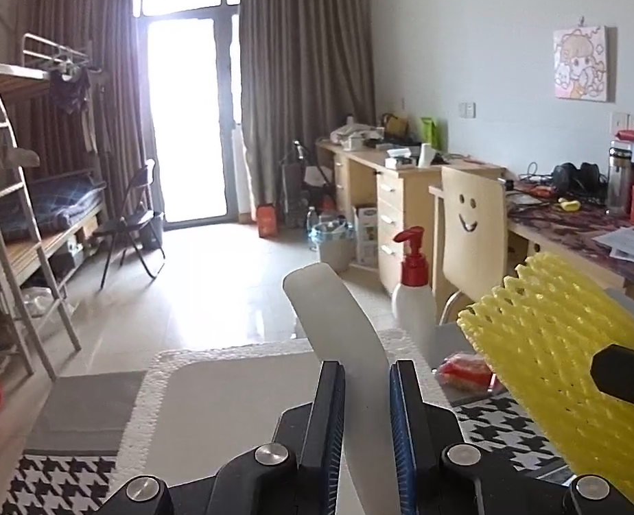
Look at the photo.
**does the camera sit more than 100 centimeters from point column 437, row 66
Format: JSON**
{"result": true}

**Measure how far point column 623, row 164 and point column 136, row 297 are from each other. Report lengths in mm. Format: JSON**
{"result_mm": 2612}

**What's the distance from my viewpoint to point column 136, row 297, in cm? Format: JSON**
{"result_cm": 251.0}

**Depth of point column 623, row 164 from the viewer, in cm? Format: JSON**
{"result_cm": 101.8}

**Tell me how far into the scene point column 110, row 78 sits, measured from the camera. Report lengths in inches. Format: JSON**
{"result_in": 122.5}

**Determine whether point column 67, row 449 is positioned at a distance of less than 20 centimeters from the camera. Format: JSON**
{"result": false}

